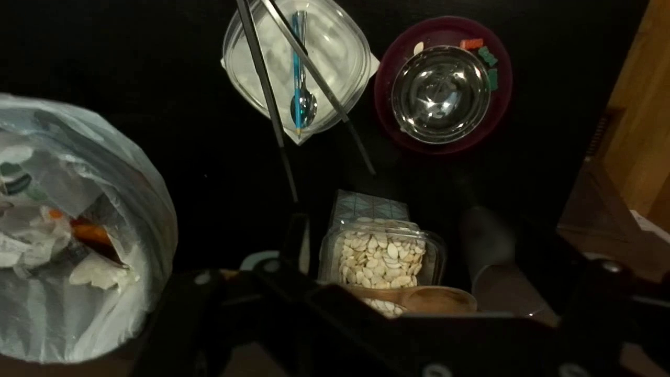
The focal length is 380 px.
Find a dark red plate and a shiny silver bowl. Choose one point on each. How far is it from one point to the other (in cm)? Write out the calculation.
Dark red plate: pixel (443, 30), depth ~ 49.6 cm
Shiny silver bowl: pixel (440, 92), depth ~ 50.0 cm
Difference in the image plane ~ 7.9 cm
Depth difference = 50.0 - 49.6 = 0.4 cm
Total distance = sqrt(difference in the image plane**2 + depth difference**2) = sqrt(7.9**2 + 0.4**2) = 7.9 cm
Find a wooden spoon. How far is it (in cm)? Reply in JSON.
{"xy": [426, 299], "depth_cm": 44.0}
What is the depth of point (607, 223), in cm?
106.6
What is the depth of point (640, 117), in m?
1.191
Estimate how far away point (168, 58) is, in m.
0.554
